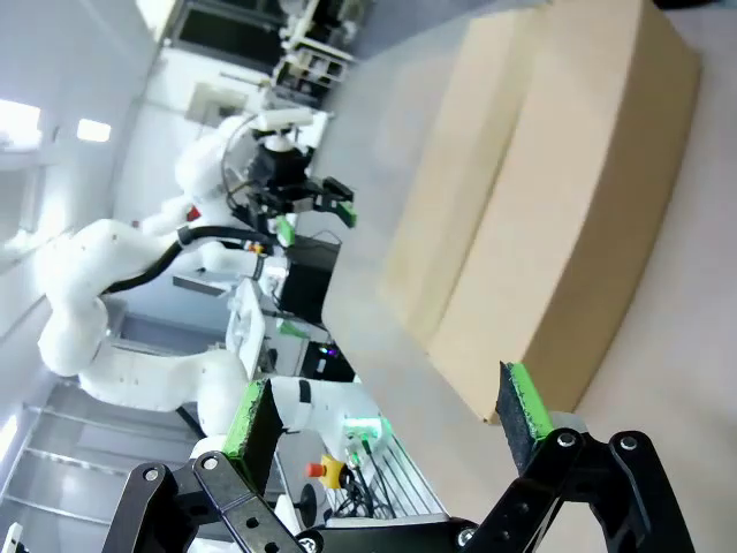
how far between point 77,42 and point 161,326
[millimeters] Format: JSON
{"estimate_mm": 3662}
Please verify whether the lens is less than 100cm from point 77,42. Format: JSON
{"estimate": false}
